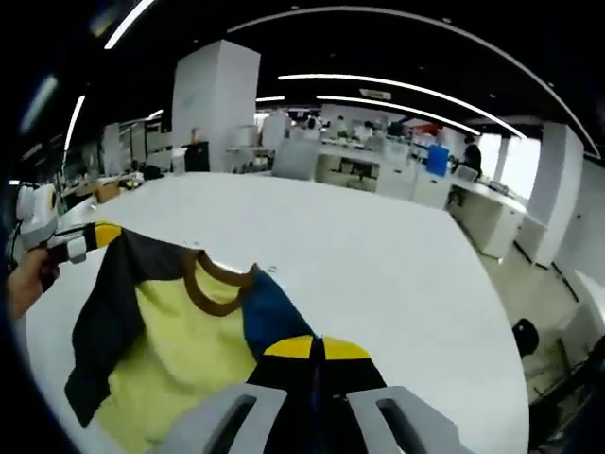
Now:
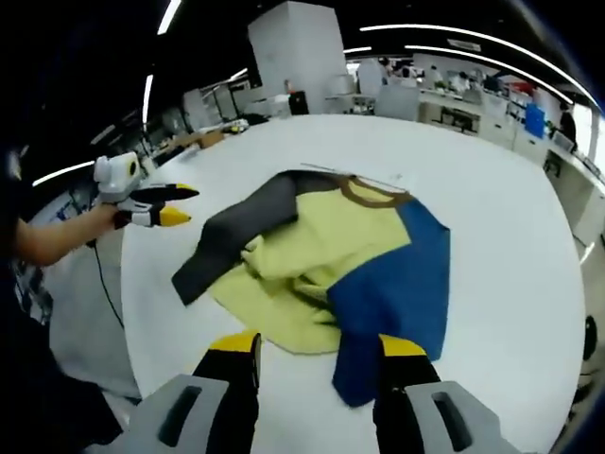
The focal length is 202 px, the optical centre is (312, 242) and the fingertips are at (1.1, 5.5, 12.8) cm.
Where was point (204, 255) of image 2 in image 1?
[81, 374]
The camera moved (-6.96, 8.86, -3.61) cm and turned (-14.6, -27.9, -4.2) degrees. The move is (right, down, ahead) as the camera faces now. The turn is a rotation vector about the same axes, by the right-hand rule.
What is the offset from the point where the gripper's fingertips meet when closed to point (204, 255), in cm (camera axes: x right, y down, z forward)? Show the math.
In image 1: (81, 374)
Lens distortion: too large to triangulate
Estimated depth ~ 30.3 cm
Right of the camera ~ -18.1 cm
Down from the camera ~ 2.2 cm
From the fingertips = (right, down, depth) - fingertips = (-18.1, 2.2, 30.3) - (1.1, 5.5, 12.8) = (-19.2, -3.3, 17.5) cm
Is that point where the fingertips would close? no
